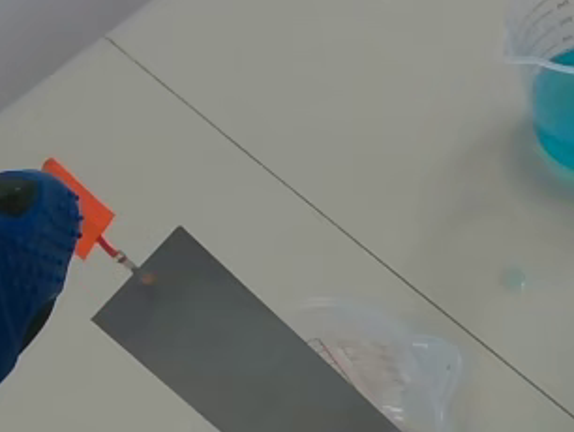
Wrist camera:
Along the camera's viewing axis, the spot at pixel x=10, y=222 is 0.096 meters out.
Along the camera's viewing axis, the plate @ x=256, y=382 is 0.274 meters out.
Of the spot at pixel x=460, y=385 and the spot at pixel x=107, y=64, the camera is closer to the spot at pixel x=460, y=385.
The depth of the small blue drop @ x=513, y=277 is 0.352 meters.
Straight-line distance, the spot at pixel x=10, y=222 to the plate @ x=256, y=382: 0.189 meters.
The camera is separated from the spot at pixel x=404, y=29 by 0.485 meters.
